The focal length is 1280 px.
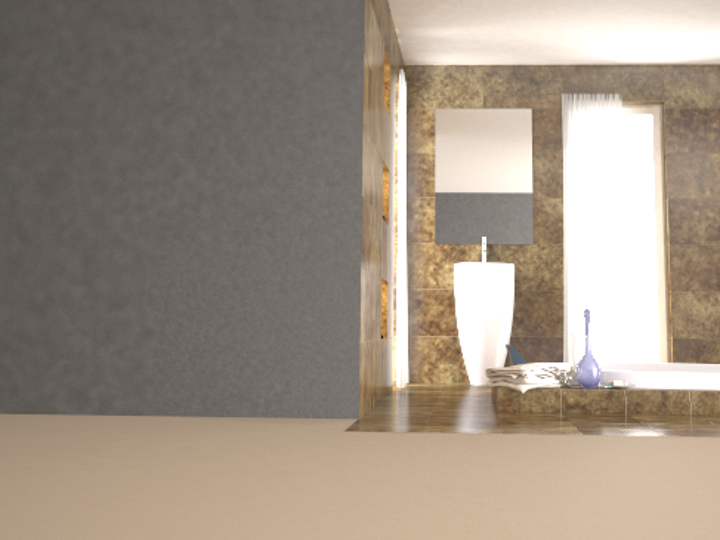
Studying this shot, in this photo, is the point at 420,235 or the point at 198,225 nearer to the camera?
the point at 198,225

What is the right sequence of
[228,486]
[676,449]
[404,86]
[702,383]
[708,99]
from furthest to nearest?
[708,99] → [404,86] → [702,383] → [676,449] → [228,486]

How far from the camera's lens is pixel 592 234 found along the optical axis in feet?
32.7

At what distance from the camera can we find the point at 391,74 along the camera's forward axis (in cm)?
848

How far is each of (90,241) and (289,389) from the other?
4.03 feet

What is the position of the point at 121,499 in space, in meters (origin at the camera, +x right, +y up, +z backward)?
(-0.61, -0.58, -3.43)

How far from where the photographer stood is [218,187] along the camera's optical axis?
639 centimetres

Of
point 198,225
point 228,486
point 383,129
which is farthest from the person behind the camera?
point 383,129

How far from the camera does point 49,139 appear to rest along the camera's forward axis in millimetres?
6478

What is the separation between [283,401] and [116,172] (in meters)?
1.41

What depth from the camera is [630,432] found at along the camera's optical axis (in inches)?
221

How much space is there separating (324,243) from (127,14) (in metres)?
1.56

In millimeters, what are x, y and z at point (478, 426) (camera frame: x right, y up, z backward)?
(529, -682, -5863)

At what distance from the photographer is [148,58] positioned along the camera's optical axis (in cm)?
645

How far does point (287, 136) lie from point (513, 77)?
13.6 feet

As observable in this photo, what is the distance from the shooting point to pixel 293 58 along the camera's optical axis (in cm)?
639

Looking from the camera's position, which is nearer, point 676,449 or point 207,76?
point 676,449

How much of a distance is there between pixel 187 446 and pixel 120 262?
1.78 metres

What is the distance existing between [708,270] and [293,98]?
4.74 meters

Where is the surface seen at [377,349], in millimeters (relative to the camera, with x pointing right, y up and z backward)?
(103, -439, -7470)

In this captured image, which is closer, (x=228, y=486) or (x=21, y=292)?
(x=228, y=486)

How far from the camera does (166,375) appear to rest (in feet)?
20.9

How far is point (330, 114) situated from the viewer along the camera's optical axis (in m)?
6.36
